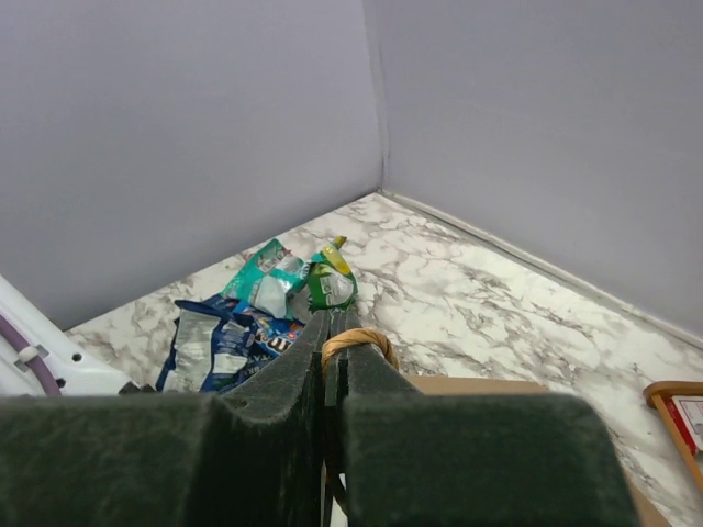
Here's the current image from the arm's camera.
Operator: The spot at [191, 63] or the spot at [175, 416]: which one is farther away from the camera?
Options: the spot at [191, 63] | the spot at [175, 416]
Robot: the spot at [191, 63]
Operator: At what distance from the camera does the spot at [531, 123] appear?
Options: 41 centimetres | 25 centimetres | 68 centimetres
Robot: 68 centimetres
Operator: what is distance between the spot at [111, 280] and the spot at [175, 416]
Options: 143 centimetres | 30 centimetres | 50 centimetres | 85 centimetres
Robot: 85 centimetres
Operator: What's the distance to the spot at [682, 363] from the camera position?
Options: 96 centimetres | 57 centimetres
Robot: 57 centimetres
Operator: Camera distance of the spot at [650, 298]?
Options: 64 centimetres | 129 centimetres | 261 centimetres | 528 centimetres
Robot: 64 centimetres
